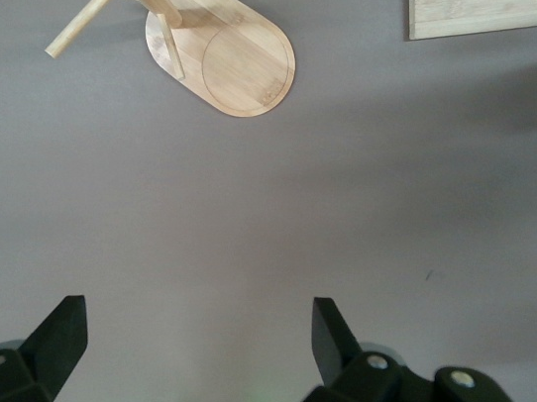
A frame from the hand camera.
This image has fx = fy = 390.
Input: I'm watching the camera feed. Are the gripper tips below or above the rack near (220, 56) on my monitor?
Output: Below.
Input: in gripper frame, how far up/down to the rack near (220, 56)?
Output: Up 19.2cm.
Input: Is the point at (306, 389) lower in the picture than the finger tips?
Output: Yes.
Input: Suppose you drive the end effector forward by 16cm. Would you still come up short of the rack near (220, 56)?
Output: Yes.
